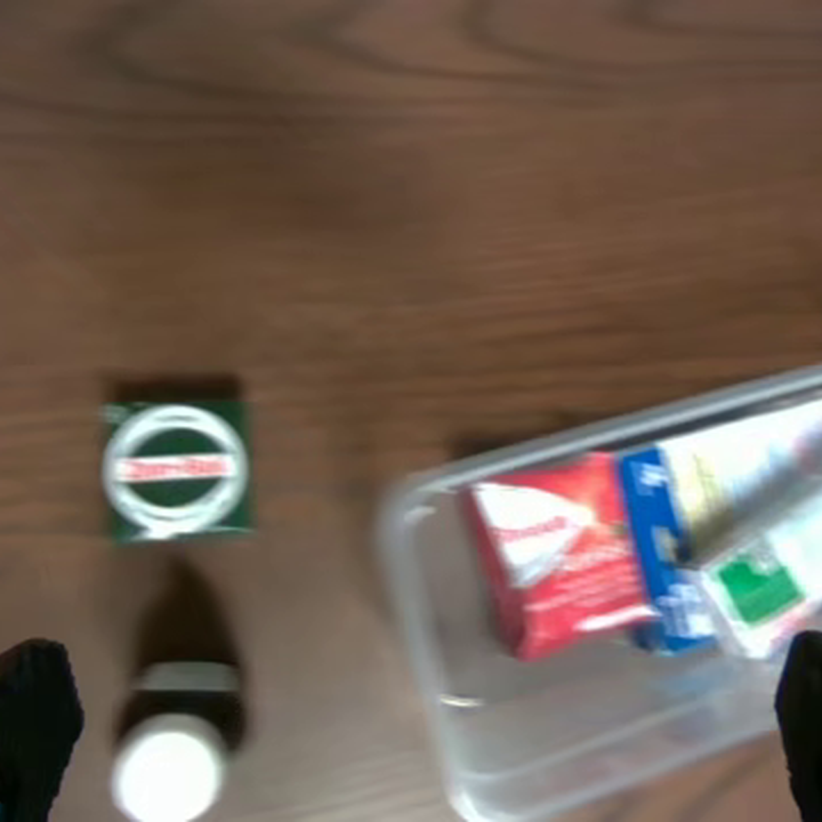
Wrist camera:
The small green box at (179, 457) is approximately 0.062 m in width.
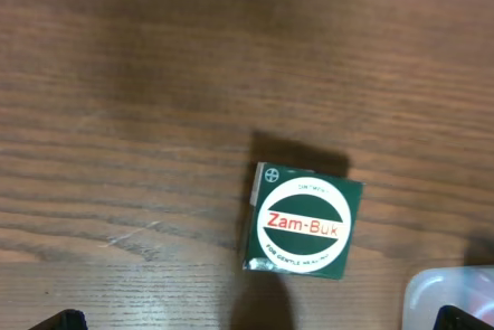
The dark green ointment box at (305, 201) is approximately 0.061 m in width.
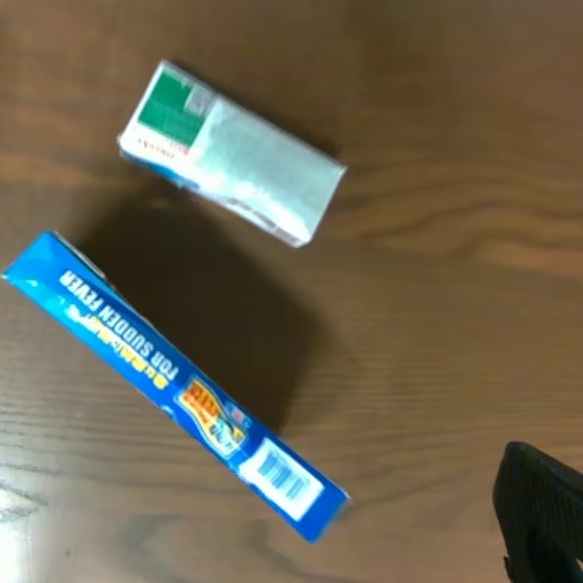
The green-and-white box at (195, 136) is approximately 0.051 m in width.
